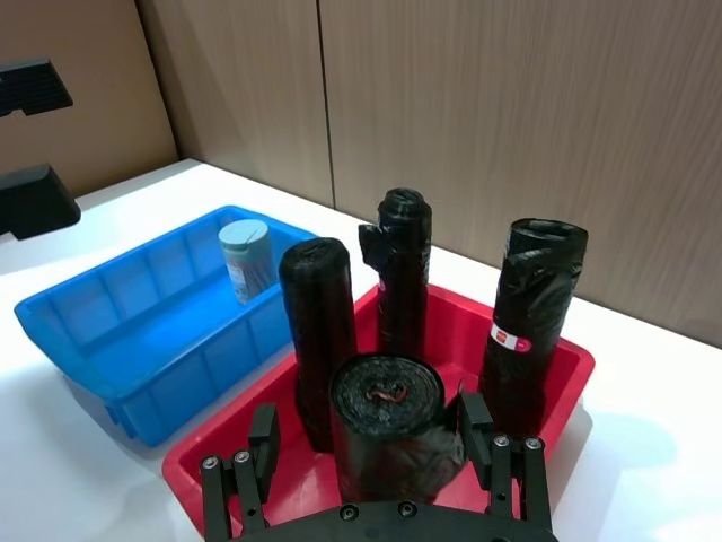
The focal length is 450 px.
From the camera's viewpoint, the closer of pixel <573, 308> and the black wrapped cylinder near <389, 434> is the black wrapped cylinder near <389, 434>.
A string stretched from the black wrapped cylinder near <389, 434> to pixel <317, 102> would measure 20 inches.
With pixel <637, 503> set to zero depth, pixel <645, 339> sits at 5 inches.
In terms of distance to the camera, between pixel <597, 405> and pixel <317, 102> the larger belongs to pixel <317, 102>.
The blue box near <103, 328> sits 17 inches from the camera.
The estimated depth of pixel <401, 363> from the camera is 7 inches.
